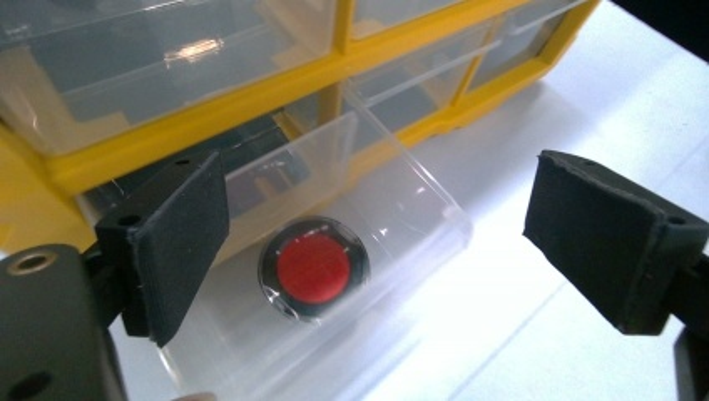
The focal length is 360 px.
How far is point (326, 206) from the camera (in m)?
0.260
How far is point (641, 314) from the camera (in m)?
0.071
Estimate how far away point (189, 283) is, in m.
0.081
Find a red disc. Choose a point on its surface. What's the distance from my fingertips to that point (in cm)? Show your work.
Where the fingertips would meet: pixel (370, 184), depth ~ 10.8 cm
Red disc: pixel (313, 263), depth ~ 20.0 cm
Forward = object depth - fingertip depth = 20.0 - 10.8 = 9.2 cm
Right of the fingertips ~ -2.7 cm
Down from the fingertips ~ 3.9 cm
Distance = sqrt(forward**2 + right**2 + down**2) = sqrt(9.2**2 + (-2.7)**2 + 3.9**2) = 10.4 cm
